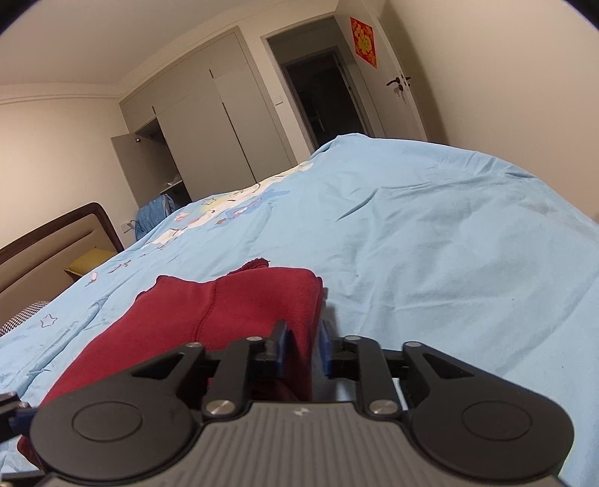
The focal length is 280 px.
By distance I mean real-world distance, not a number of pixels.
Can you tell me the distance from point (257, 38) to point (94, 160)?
220.8cm

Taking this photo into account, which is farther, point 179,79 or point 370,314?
point 179,79

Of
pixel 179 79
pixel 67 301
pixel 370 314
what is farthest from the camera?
pixel 179 79

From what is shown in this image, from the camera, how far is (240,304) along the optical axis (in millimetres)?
177

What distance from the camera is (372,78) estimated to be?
2197mm

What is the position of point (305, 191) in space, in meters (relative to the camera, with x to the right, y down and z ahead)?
(0.008, -0.158, 0.654)

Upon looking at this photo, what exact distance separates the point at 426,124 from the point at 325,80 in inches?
90.22

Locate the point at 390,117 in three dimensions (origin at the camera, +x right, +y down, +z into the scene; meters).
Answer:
(0.842, -1.337, 2.310)

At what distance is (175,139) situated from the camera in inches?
110.92

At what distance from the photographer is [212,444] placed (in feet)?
0.161

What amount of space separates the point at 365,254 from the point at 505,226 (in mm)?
142

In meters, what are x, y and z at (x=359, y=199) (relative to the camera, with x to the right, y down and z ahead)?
(0.092, -0.094, 0.437)

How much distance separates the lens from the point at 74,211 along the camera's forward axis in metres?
1.747

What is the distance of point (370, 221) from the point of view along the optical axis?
0.344 m

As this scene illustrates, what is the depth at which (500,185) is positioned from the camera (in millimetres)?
275

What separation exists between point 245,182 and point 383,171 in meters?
2.656

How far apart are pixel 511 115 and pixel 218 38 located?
2979 mm

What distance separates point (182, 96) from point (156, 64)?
2.165 feet

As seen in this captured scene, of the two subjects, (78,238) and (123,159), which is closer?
(78,238)

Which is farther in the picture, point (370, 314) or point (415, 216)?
point (415, 216)

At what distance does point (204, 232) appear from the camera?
834 millimetres

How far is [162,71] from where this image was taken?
248.5cm

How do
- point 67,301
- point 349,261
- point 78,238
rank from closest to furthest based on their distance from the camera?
point 349,261
point 67,301
point 78,238
